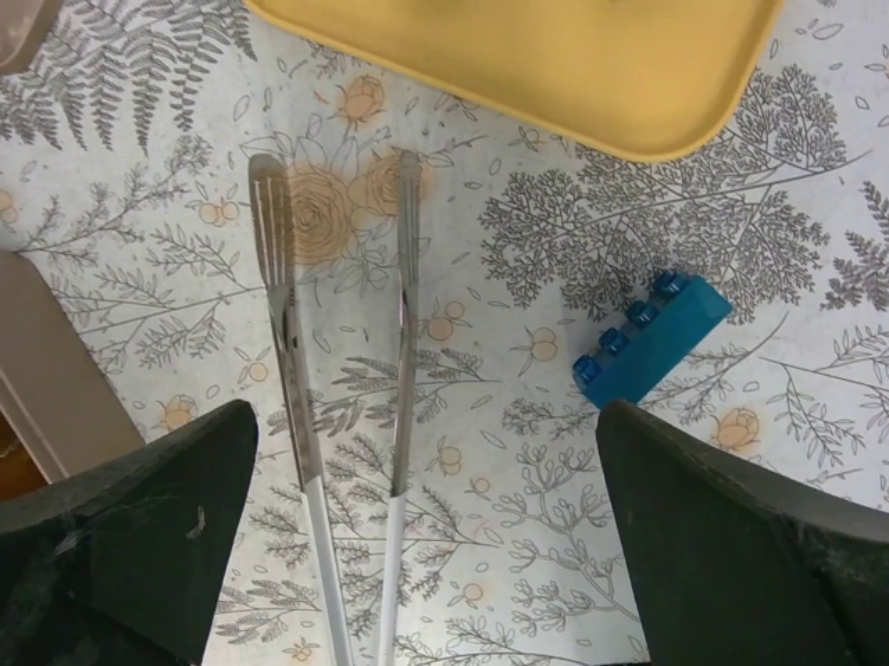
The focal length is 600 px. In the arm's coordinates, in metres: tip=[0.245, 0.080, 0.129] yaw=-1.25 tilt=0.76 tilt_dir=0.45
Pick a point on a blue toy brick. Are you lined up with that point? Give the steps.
Blue toy brick: at (617, 373)
Where the gripper would land, going straight down: (461, 345)
Offset right in the image ~ 0.064 m
Offset up in the image ~ -0.007 m
Image right, in the arm's axes = (cos(yaw), sin(yaw)) = (cos(-1.25), sin(-1.25)) = (0.315, -0.949)
Image up, in the arm's axes = (-sin(yaw), cos(yaw)) = (0.949, 0.315)
Move = offset right * image right + offset up * image up = 0.064 * (0.315, -0.949) + (-0.007) * (0.949, 0.315) = (0.014, -0.063) m
Goal = tip + move = (0.245, 0.080) + (0.014, -0.063) = (0.259, 0.017) m
Length of the move = sqrt(0.014**2 + (-0.063)**2) = 0.065 m
Lined up (within 0.02 m)? 0.065 >= 0.02, so no
